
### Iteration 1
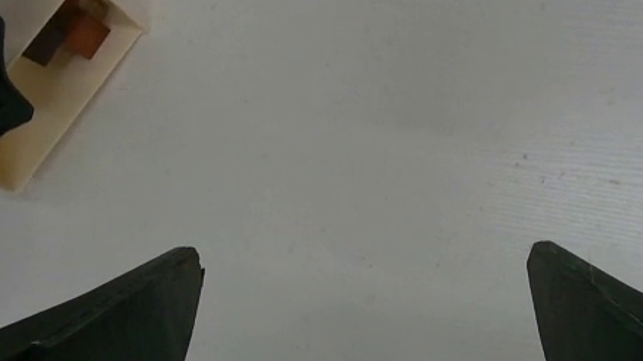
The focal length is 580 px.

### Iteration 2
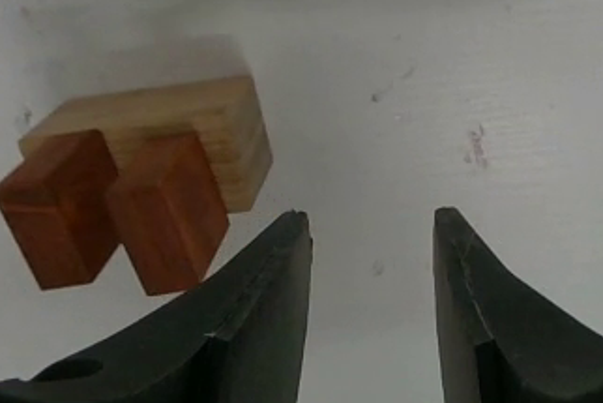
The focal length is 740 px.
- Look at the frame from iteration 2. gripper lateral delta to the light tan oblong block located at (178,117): Left: 0.052 m

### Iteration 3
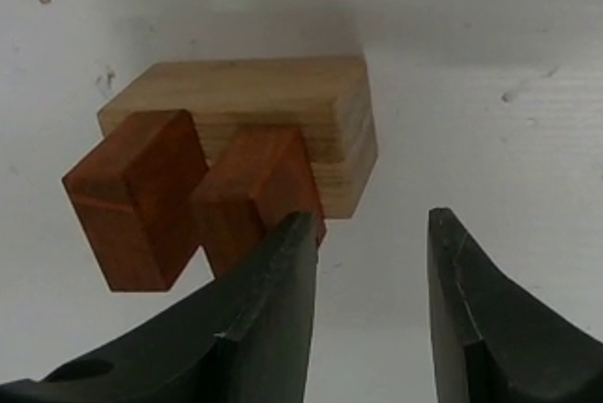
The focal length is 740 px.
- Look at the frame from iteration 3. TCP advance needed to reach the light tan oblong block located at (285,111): 0.028 m
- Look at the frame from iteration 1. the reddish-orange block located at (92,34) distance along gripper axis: 0.294 m
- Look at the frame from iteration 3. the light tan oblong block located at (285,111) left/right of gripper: Left
